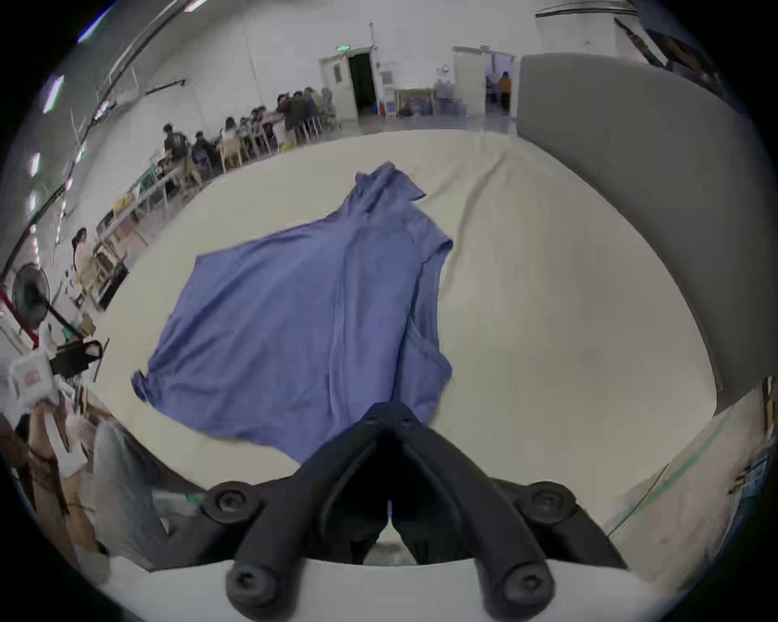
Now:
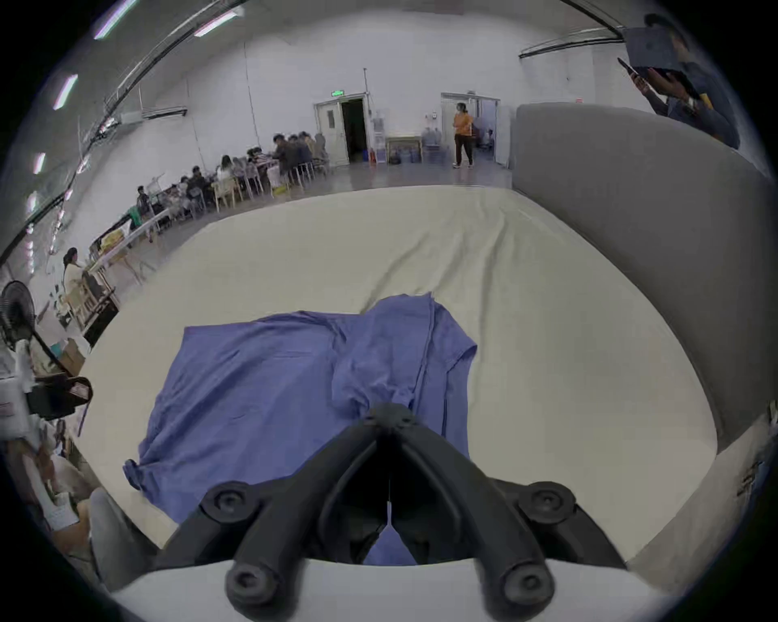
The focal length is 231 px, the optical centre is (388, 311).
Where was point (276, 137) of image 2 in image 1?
[280, 96]
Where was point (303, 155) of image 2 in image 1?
[309, 110]
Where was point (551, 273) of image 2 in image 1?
[539, 200]
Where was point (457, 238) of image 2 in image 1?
[449, 169]
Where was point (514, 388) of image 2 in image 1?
[485, 281]
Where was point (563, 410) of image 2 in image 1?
[536, 306]
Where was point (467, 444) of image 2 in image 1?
[434, 323]
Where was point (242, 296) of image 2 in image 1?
[248, 225]
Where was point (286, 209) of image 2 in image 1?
[291, 157]
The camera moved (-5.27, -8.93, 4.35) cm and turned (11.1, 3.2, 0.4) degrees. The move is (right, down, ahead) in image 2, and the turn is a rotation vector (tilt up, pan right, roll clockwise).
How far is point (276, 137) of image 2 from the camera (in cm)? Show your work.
Same point in image 1: (280, 96)
Lens distortion: too large to triangulate
Depth ≈ 348.0 cm
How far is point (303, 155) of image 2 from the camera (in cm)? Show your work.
Same point in image 1: (309, 110)
Lens distortion: too large to triangulate
Depth ≈ 398.4 cm
